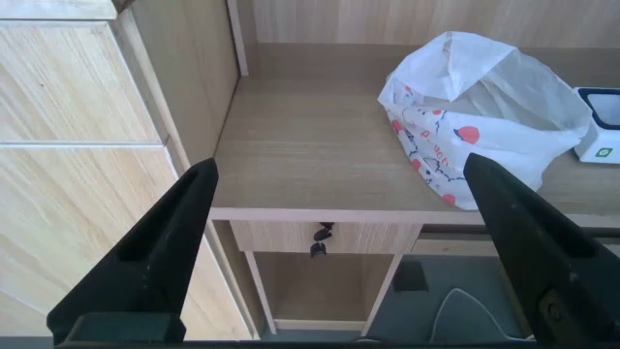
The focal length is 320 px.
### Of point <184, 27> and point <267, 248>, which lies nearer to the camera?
point <184, 27>

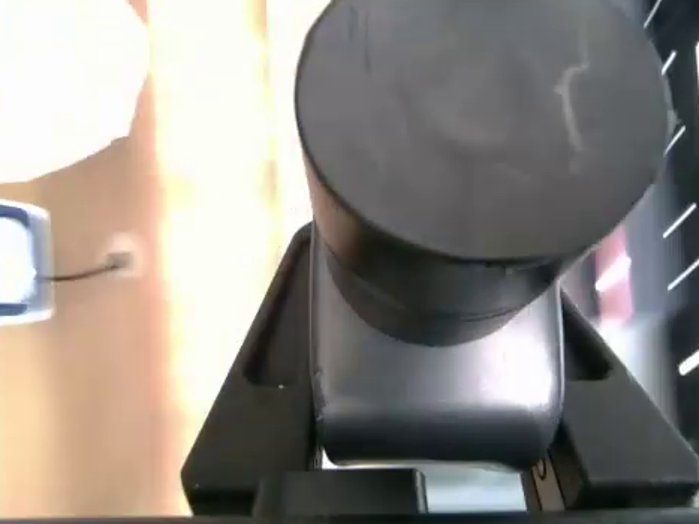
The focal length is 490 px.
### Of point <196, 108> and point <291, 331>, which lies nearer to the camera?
point <291, 331>

